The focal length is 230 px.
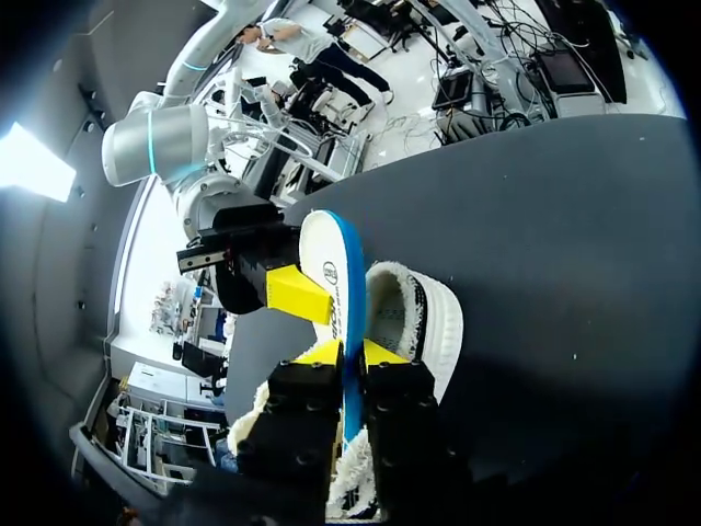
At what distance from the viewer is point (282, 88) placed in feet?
10.746

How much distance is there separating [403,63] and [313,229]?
10.187 feet

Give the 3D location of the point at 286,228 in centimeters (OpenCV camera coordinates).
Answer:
(-5.8, -2.6, 19.6)

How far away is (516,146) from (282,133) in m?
1.382

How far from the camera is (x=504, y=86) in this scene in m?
0.616

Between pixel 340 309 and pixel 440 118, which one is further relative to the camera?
pixel 440 118

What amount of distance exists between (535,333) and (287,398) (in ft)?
0.442

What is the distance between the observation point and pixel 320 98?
92.38 inches

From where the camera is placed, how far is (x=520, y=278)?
118mm

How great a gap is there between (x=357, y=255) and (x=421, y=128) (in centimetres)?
167.4

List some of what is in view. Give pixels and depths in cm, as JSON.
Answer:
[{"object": "insole", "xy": [328, 274], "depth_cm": 12.0}]

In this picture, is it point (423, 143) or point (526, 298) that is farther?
point (423, 143)

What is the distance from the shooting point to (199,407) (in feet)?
7.920

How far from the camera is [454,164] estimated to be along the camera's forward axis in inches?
7.26

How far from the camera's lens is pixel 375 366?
3.42 inches

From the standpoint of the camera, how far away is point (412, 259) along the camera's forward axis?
0.195 metres

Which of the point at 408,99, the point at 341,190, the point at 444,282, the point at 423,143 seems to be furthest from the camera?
the point at 408,99

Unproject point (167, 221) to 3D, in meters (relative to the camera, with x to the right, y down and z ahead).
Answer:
(-3.374, -0.659, 3.178)
